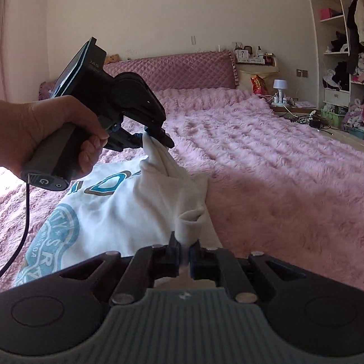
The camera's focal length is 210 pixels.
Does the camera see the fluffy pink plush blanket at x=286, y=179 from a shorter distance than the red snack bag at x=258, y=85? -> Yes.
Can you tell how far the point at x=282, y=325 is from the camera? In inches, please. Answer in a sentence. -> The point at x=282, y=325 sits 1.6 in from the camera.
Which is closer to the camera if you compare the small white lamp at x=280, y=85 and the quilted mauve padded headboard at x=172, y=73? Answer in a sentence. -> Out of the small white lamp at x=280, y=85 and the quilted mauve padded headboard at x=172, y=73, closest to the camera is the small white lamp.
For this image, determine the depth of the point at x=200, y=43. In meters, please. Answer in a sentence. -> The point at x=200, y=43 sits 1.889 m from the camera.
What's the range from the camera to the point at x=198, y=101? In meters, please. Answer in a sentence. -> The z-distance from the camera to the point at x=198, y=101 is 1.488 m.
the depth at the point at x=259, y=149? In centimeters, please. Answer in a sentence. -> From the lens, the point at x=259, y=149 is about 52.0 cm away.
